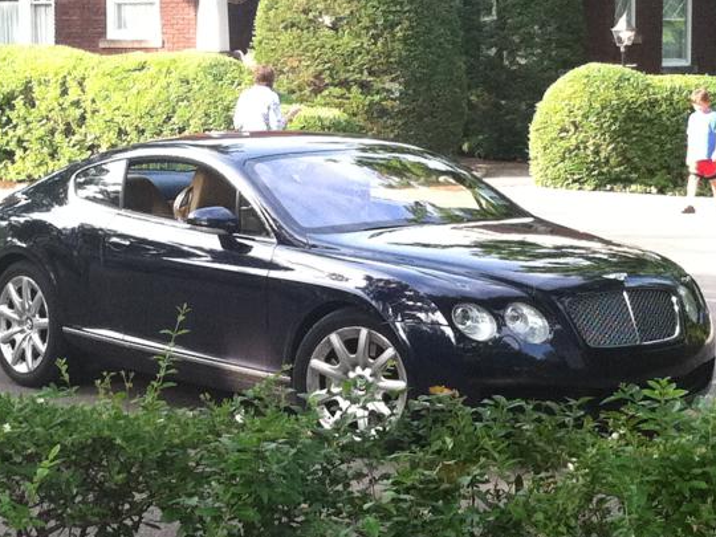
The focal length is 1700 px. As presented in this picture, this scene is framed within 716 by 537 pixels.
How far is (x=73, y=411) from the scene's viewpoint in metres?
4.46

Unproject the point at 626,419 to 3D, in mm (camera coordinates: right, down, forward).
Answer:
(742, 418, 4701)

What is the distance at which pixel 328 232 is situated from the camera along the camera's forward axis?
862 centimetres

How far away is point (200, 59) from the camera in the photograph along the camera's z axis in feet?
73.3

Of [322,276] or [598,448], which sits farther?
[322,276]

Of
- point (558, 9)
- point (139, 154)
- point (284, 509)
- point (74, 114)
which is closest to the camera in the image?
point (284, 509)

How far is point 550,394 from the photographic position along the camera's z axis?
773 cm

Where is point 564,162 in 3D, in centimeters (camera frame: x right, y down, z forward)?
(285, -146, 2348)

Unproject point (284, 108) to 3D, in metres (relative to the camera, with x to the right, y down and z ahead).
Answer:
(-0.96, -2.08, 22.04)

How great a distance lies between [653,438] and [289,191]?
14.5 ft

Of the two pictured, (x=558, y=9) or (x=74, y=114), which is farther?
(x=558, y=9)

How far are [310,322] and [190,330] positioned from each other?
0.77 meters

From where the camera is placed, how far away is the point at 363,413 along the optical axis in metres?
5.16

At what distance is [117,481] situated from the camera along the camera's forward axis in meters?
4.17

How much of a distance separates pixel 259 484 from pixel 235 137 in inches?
228

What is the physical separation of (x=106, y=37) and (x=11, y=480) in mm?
27115

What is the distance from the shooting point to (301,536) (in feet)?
13.3

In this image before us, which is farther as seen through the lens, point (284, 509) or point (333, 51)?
point (333, 51)

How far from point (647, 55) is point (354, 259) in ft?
85.0

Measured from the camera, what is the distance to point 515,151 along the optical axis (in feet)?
96.1

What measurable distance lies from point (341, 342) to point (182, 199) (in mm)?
1835

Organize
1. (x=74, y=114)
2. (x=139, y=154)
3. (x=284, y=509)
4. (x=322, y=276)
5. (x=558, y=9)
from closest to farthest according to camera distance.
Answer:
(x=284, y=509) → (x=322, y=276) → (x=139, y=154) → (x=74, y=114) → (x=558, y=9)

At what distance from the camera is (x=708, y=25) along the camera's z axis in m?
35.1
